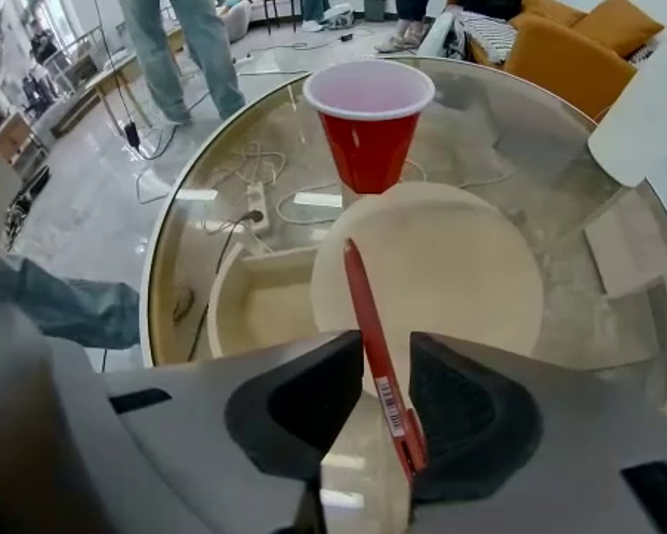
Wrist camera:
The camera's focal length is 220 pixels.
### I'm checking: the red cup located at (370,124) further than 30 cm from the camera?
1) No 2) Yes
1

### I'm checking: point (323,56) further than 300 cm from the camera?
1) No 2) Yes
1

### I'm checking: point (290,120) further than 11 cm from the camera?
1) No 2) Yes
2

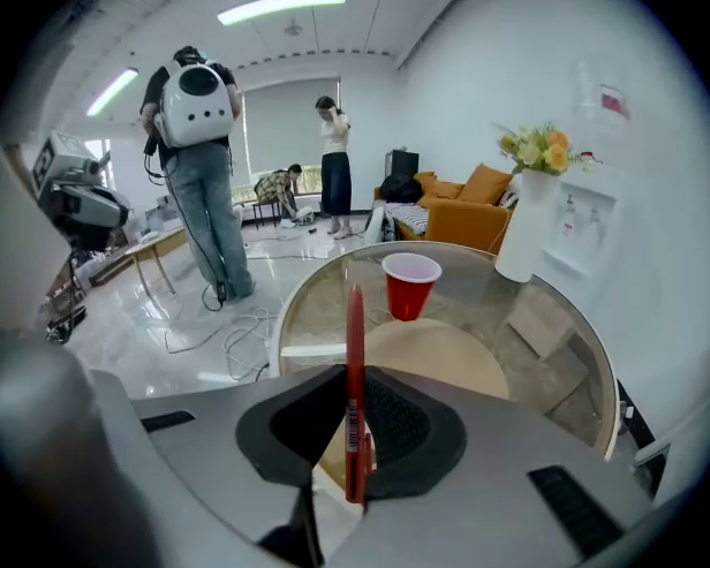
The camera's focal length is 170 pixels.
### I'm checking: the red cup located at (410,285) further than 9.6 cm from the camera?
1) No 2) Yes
2

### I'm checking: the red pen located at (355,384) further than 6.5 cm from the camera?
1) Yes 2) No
1

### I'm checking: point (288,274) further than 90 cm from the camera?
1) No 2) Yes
2

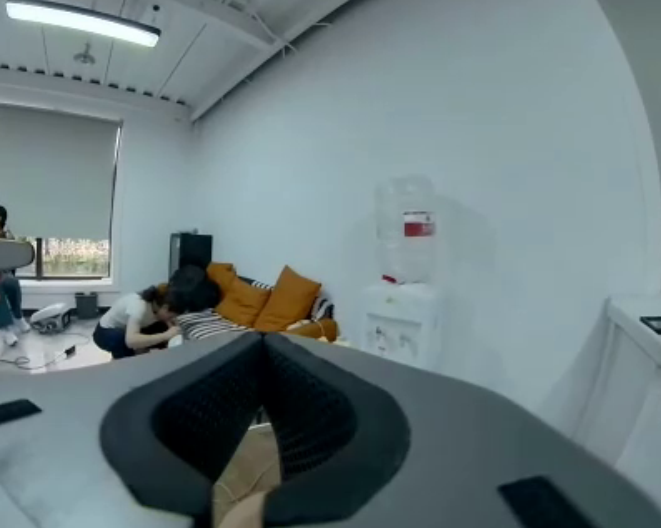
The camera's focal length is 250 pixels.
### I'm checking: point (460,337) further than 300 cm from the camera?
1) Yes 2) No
2

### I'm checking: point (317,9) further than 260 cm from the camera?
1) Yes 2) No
2

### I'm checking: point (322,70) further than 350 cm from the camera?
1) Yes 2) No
2

